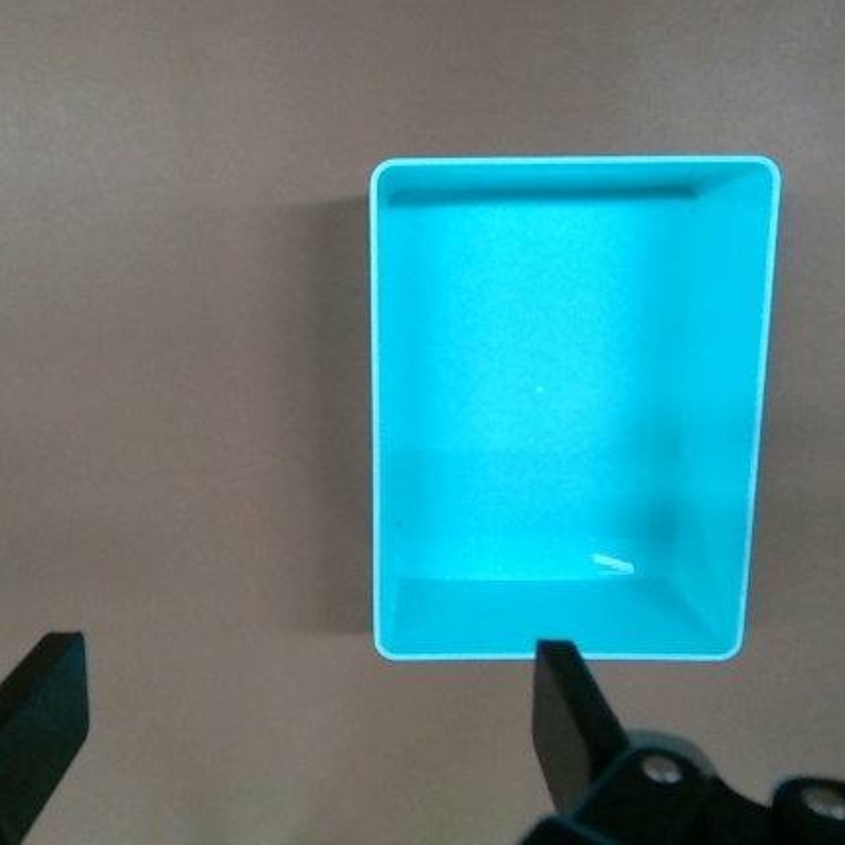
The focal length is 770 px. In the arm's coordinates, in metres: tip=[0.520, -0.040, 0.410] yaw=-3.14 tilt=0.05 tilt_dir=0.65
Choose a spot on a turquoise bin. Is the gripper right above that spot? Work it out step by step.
Turquoise bin: pixel (571, 307)
Where the gripper would land: (371, 373)
Gap right in the picture ~ 0.144 m
Gap up in the picture ~ 0.049 m
Picture right, in the arm's axes = (cos(yaw), sin(yaw)) = (cos(-3.14), sin(-3.14)) = (-1.000, -0.002)
Picture up, in the arm's axes = (-sin(yaw), cos(yaw)) = (0.002, -1.000)
Move = gap right * picture right + gap up * picture up = 0.144 * (-1.000, -0.002) + 0.049 * (0.002, -1.000) = (-0.144, -0.049) m
Goal = tip + move = (0.520, -0.040) + (-0.144, -0.049) = (0.376, -0.089) m
Distance to move = sqrt((-0.144)**2 + (-0.049)**2) = 0.152 m
Lined up (within 0.02 m)? 0.152 >= 0.02, so no
